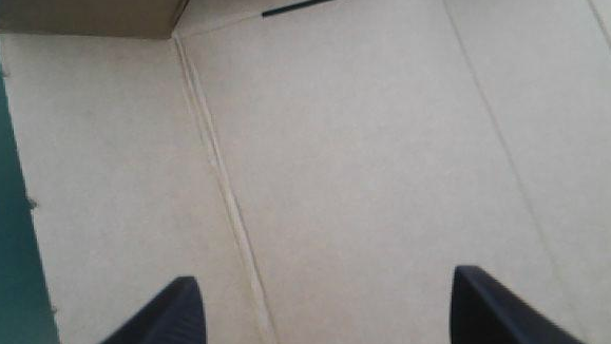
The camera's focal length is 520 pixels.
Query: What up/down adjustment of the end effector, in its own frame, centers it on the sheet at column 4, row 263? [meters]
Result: 0.085m down
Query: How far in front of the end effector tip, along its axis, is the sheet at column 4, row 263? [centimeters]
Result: 16.6cm
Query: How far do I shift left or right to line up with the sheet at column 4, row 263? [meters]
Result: 0.183m left
